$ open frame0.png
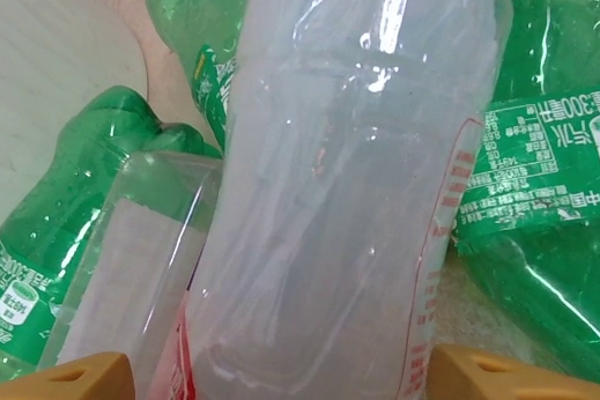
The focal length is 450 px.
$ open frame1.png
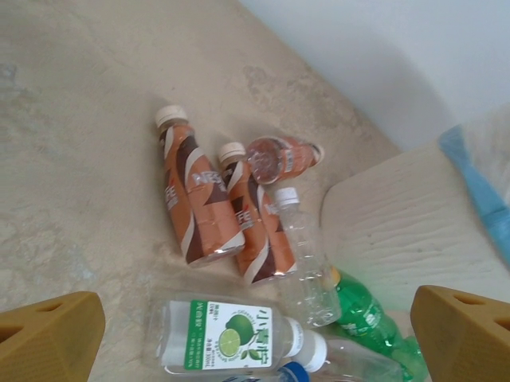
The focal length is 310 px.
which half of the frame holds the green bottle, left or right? Right.
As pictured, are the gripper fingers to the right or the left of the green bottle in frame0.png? Right.
